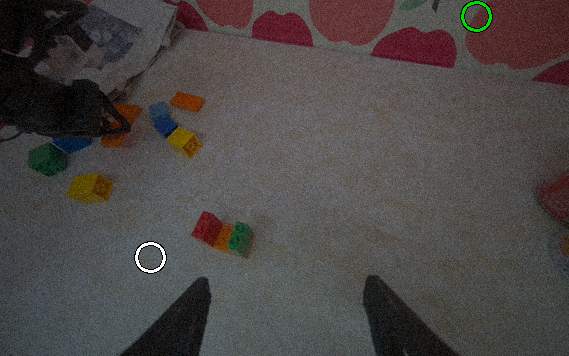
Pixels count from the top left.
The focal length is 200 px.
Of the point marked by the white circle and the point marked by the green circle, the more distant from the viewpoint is the point marked by the green circle.
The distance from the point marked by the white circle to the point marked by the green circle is 719mm.
